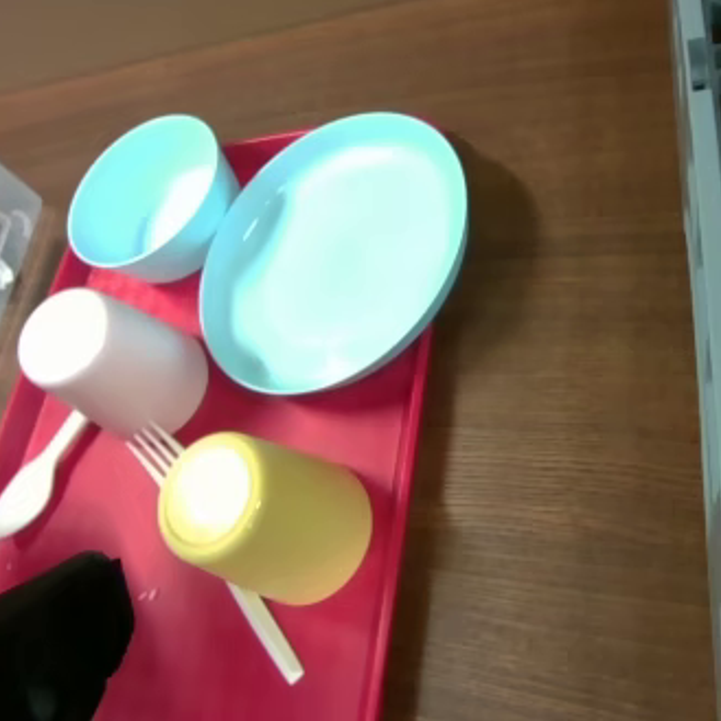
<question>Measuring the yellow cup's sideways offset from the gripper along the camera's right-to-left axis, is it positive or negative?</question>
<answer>positive</answer>
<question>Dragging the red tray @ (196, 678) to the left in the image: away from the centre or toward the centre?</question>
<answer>away from the centre</answer>
